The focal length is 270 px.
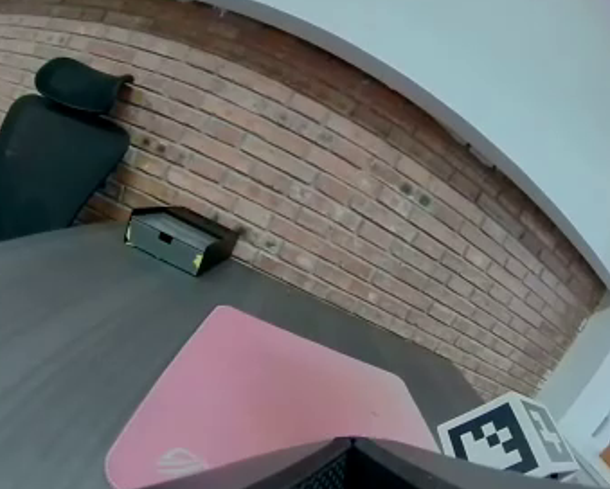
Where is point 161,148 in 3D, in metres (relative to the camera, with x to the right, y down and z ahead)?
(-0.450, -0.313, 0.838)

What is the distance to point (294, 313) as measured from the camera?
0.660 m

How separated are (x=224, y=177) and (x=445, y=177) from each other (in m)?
0.687

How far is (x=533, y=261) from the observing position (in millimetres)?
838

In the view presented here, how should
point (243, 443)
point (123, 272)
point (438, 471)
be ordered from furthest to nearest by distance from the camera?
1. point (123, 272)
2. point (243, 443)
3. point (438, 471)

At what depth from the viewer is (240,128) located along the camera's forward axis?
828 millimetres

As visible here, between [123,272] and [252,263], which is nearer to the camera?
[123,272]

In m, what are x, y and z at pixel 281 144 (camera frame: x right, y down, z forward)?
(-0.073, -0.299, 0.829)

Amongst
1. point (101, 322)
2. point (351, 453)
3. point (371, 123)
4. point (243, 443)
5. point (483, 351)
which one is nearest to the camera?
point (351, 453)

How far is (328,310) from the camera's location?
0.810 metres

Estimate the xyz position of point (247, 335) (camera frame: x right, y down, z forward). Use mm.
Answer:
(-106, 158, 467)

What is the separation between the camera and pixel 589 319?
85.3cm

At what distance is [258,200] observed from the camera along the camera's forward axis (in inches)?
33.33

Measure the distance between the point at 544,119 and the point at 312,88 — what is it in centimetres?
71.5

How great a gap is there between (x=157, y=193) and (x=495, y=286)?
1.211 metres

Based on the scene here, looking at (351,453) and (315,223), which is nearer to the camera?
(351,453)

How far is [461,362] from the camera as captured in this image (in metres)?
0.892

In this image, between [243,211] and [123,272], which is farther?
[243,211]

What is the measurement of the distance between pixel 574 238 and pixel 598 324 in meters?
0.549

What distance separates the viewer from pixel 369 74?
2.600 ft

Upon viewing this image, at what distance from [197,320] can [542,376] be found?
1481 mm

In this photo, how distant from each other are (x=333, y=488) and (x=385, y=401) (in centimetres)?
44.2

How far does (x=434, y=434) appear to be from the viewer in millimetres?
380
